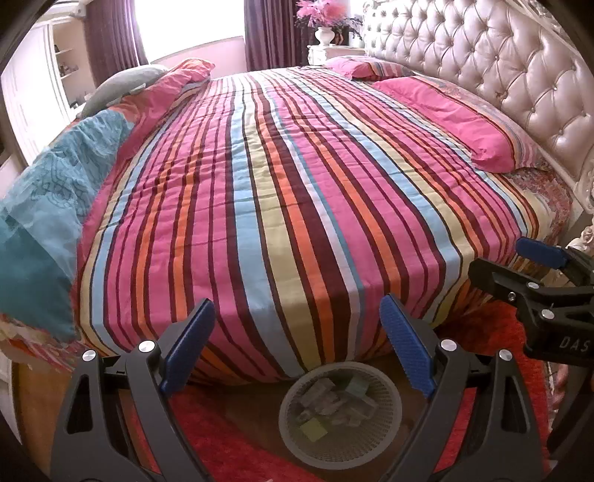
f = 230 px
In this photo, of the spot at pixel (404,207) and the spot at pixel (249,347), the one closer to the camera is the spot at pixel (249,347).
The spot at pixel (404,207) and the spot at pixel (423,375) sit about 11.8 inches from each other.
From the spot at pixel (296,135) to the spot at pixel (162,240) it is 13.9 inches.
